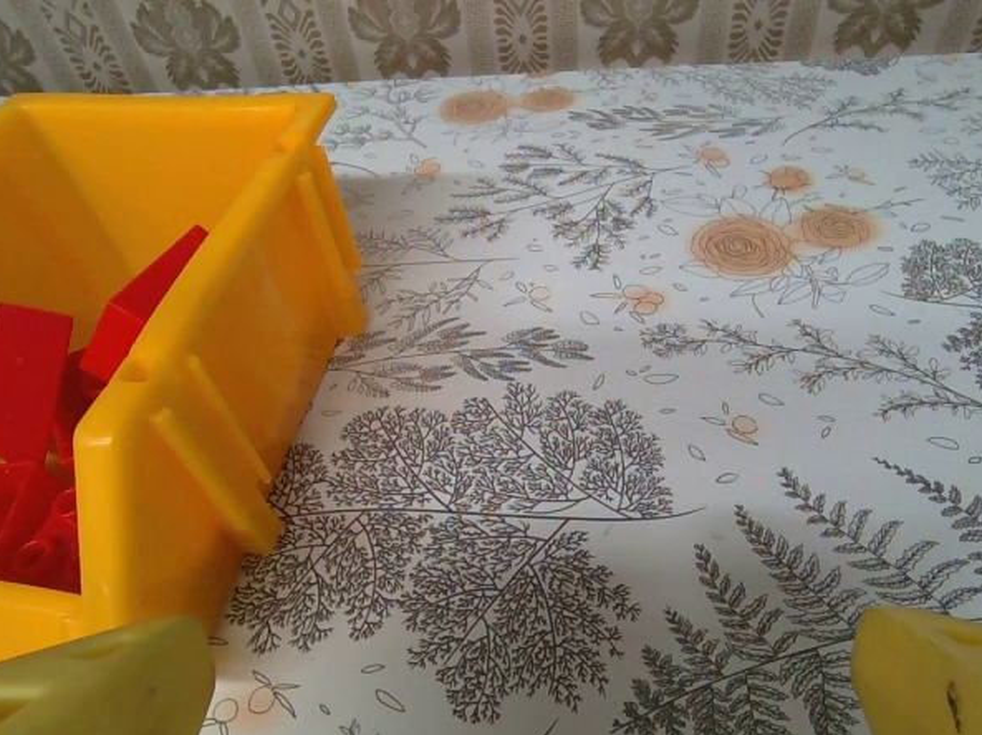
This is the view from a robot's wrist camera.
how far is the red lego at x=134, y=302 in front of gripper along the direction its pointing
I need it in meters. approx. 0.111 m
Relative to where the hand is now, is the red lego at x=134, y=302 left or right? left
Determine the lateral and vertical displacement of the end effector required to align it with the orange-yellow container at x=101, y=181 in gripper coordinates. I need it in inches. 6.1 in left; 1.7 in up
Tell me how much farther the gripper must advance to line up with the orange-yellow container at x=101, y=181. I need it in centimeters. approx. 17.8 cm
